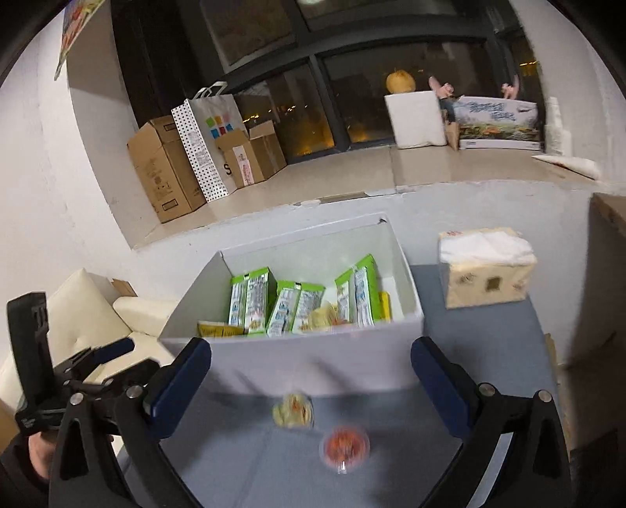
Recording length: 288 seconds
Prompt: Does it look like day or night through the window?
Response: It looks like night, as the window is dark with some orange lights glowing in it.

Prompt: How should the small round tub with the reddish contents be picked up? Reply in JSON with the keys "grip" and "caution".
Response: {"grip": "hold it gently by its sides", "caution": "keep it level and avoid squeezing it"}

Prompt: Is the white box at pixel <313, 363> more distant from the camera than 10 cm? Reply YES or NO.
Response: YES

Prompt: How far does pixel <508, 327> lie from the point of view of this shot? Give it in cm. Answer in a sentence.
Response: The scene depth at pixel <508, 327> is 22.3 cm.

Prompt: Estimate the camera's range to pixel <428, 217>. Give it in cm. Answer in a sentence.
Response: Pixel <428, 217> has a depth from the camera of 37.3 cm.

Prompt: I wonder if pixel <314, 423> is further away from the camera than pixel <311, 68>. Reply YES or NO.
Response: NO

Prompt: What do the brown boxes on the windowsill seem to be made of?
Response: Cardboard

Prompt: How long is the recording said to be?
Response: The recording is 288 seconds long.

